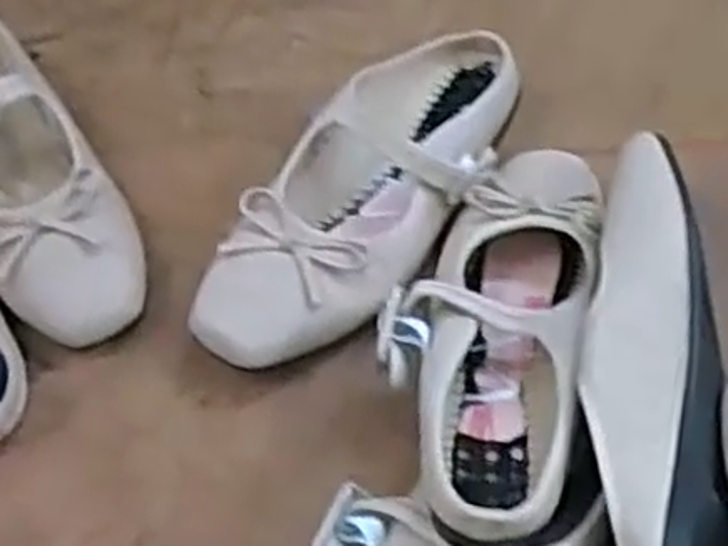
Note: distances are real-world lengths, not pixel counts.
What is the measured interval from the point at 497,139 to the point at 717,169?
0.124 meters

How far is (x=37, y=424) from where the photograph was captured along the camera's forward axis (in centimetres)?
55.9

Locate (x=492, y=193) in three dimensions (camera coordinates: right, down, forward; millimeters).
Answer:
(66, -41, 565)

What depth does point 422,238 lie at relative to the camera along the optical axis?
22.41 inches

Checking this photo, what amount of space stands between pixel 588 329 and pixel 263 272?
0.165 m

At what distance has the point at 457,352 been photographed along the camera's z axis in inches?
19.18

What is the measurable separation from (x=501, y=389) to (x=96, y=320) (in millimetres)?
206

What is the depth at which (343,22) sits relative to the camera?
71.4cm

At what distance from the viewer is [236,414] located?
550 mm

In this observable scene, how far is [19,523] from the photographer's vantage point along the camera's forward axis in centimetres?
53.2

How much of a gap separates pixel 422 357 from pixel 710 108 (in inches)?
10.47

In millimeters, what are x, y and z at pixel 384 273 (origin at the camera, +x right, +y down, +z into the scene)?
(11, 0, 561)

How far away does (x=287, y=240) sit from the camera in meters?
0.557

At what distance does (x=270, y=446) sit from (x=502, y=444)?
116 mm

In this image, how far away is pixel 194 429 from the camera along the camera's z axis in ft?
1.799

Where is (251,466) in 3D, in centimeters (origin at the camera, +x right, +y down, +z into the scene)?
(-5.2, 9.1, 53.2)

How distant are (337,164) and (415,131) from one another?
0.164 ft

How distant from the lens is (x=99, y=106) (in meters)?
0.668
